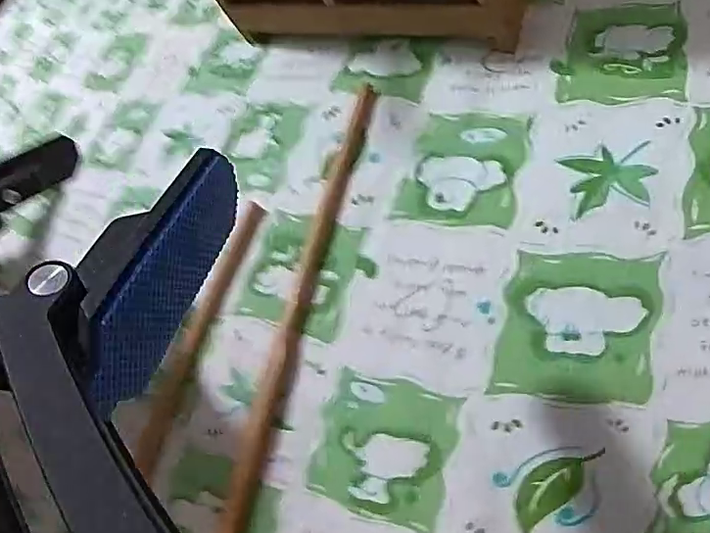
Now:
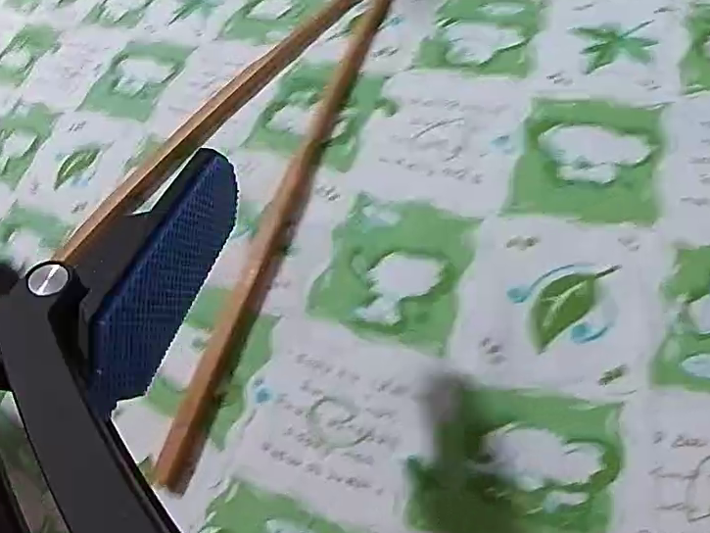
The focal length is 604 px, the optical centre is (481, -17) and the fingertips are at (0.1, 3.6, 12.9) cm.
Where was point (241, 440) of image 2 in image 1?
out of view
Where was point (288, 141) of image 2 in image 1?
[273, 307]
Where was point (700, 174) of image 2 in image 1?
[701, 340]
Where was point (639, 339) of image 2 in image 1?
[626, 522]
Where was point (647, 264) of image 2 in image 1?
[637, 445]
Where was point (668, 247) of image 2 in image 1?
[660, 426]
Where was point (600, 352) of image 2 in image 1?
out of view
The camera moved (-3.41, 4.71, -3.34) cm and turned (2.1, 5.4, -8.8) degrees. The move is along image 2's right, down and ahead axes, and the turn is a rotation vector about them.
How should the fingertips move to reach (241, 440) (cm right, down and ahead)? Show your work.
Match in image 1: out of view, so can't triangulate
Depth ≈ 11.4 cm
Right of the camera ≈ -6.2 cm
Down from the camera ≈ 11.9 cm
Offset = (right, down, depth) - fingertips = (-6.2, 11.9, 11.4) - (0.1, 3.6, 12.9) = (-6.3, 8.3, -1.5) cm
Between the fingers? no
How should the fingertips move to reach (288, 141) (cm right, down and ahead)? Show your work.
Match in image 1: (273, 307)
Lens distortion: too large to triangulate
Depth ≈ 19.2 cm
Right of the camera ≈ -6.5 cm
Down from the camera ≈ 5.3 cm
Offset = (right, down, depth) - fingertips = (-6.5, 5.3, 19.2) - (0.1, 3.6, 12.9) = (-6.6, 1.7, 6.3) cm
Between the fingers? no
